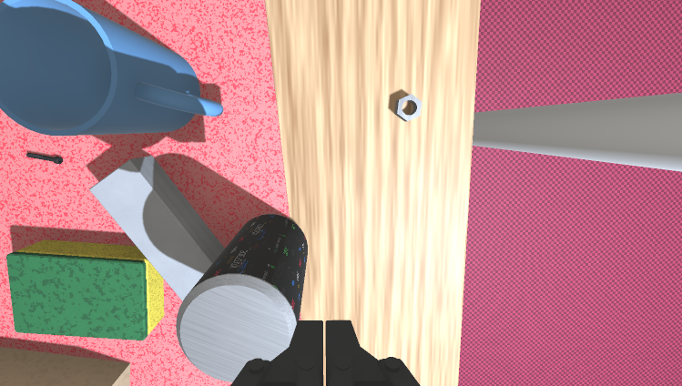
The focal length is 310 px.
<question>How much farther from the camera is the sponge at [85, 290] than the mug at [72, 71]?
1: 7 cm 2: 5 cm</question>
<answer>2</answer>
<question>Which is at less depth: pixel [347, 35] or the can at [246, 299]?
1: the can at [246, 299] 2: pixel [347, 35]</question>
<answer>1</answer>
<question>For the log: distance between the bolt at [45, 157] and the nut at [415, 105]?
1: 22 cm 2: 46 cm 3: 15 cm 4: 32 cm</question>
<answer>4</answer>
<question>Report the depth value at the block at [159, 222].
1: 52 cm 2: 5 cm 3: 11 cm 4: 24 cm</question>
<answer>4</answer>
